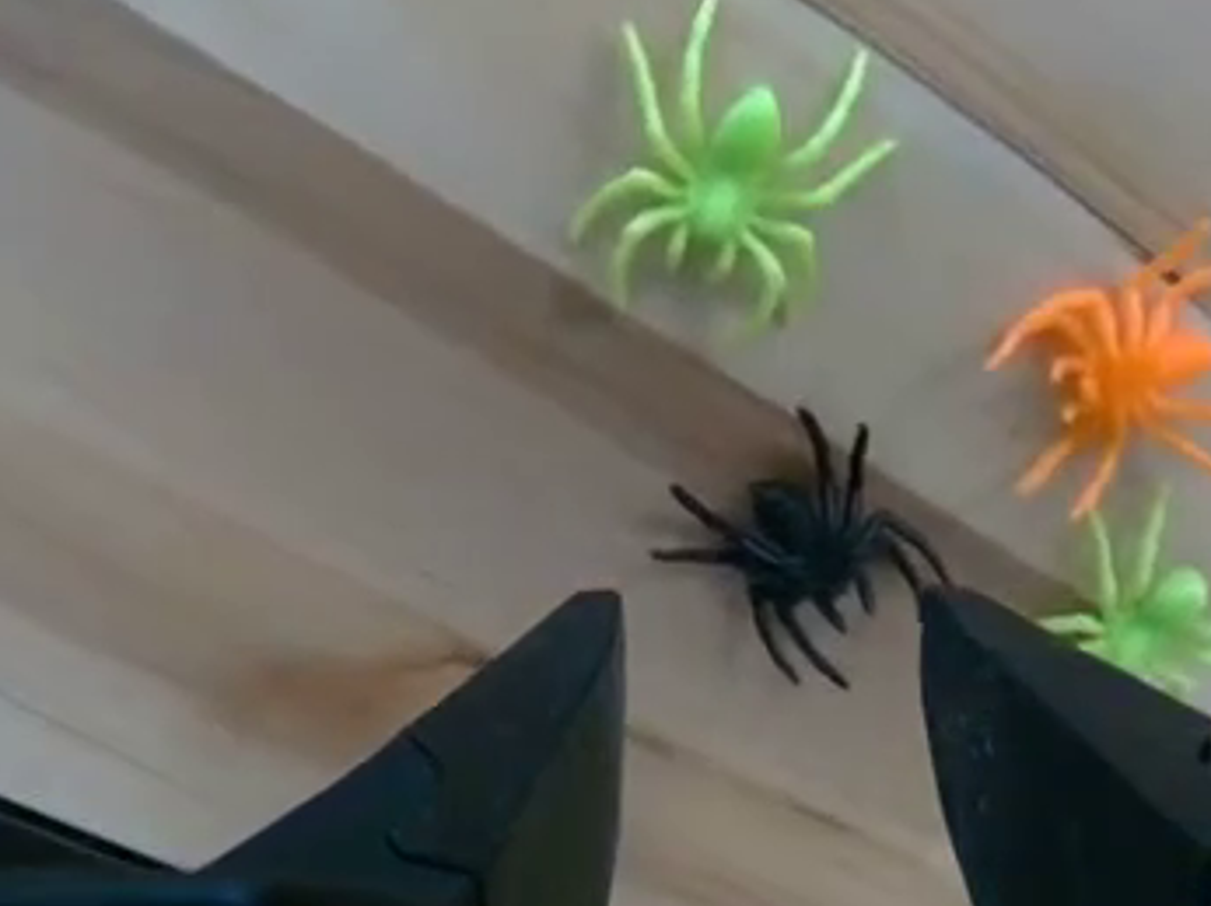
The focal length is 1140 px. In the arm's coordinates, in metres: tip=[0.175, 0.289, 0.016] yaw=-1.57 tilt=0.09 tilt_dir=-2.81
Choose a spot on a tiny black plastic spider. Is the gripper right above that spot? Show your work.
Tiny black plastic spider: at (806, 550)
Spot straight below the gripper: (763, 503)
Gap right in the picture: about 0.006 m
Gap up in the picture: about -0.006 m
Picture right, in the arm's axes = (cos(yaw), sin(yaw)) = (cos(-1.57), sin(-1.57)) = (0.001, -1.000)
Picture up, in the arm's axes = (-sin(yaw), cos(yaw)) = (1.000, 0.001)
Move = gap right * picture right + gap up * picture up = 0.006 * (0.001, -1.000) + (-0.006) * (1.000, 0.001) = (-0.006, -0.006) m
New position = tip + move = (0.175, 0.289) + (-0.006, -0.006) = (0.169, 0.283) m
Distance to move = sqrt((-0.006)^2 + (-0.006)^2) = 0.008 m
Lined up (within 0.02 m)? 0.008 < 0.02, so yes
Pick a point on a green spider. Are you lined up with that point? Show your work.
Green spider: at (719, 190)
Spot straight below the gripper: (763, 503)
Gap right in the picture: about -0.006 m
Gap up in the picture: about 0.036 m
Picture right, in the arm's axes = (cos(yaw), sin(yaw)) = (cos(-1.57), sin(-1.57)) = (0.001, -1.000)
Picture up, in the arm's axes = (-sin(yaw), cos(yaw)) = (1.000, 0.001)
Move = gap right * picture right + gap up * picture up = -0.006 * (0.001, -1.000) + 0.036 * (1.000, 0.001) = (0.036, 0.006) m
New position = tip + move = (0.175, 0.289) + (0.036, 0.006) = (0.211, 0.295) m
Distance to move = sqrt(0.036^2 + 0.006^2) = 0.036 m
Lined up (within 0.02 m)? 0.036 >= 0.02, so no
